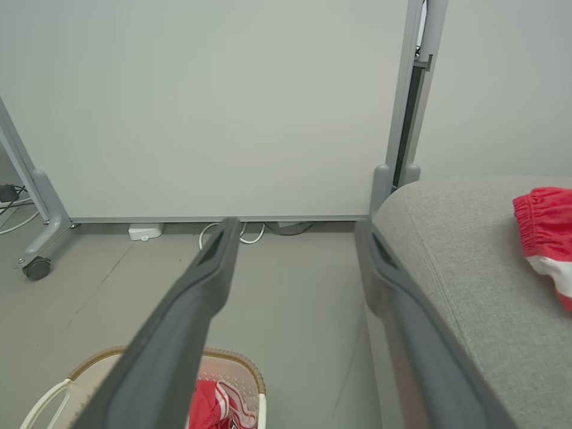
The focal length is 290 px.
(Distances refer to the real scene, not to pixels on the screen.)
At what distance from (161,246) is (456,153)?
868 millimetres

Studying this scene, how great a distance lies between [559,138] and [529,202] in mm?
616

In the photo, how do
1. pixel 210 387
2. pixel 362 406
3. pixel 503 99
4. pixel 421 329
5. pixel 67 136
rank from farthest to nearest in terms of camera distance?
pixel 67 136
pixel 503 99
pixel 362 406
pixel 210 387
pixel 421 329

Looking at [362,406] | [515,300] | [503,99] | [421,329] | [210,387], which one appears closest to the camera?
[421,329]

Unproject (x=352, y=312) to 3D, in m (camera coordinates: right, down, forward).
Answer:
(0.152, 0.225, 0.661)

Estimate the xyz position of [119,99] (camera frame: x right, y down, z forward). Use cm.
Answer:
(-39.3, -27.3, 69.2)

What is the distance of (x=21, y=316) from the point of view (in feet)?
2.302

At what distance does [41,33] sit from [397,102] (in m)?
0.801

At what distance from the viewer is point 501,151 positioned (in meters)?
0.697

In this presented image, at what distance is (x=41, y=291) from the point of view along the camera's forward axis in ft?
2.513

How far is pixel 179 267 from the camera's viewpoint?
80.9 centimetres

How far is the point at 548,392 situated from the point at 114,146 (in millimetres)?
904

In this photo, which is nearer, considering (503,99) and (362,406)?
(362,406)

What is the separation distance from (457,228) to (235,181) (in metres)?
0.586

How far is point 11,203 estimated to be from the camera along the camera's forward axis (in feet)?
3.673

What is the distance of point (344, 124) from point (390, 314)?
67.7 cm

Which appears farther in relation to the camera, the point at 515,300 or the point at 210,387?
the point at 210,387

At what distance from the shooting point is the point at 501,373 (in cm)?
20.7

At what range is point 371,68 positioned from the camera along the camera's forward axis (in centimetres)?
61.9

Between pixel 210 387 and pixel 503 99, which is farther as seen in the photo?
pixel 503 99

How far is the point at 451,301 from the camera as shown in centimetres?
27.4

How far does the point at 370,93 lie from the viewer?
649mm

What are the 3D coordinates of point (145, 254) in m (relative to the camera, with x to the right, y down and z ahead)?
(-0.413, 0.117, 0.867)
